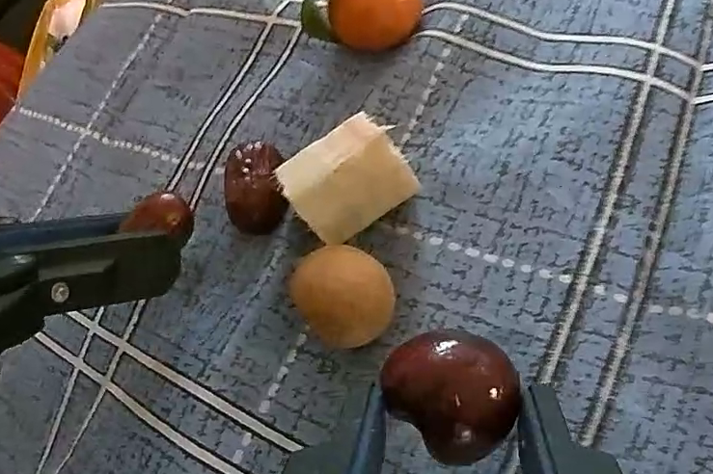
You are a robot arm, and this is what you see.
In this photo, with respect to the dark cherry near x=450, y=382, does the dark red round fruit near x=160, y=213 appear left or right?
left
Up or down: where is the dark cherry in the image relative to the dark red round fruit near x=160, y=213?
down
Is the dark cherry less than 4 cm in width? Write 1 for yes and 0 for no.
1
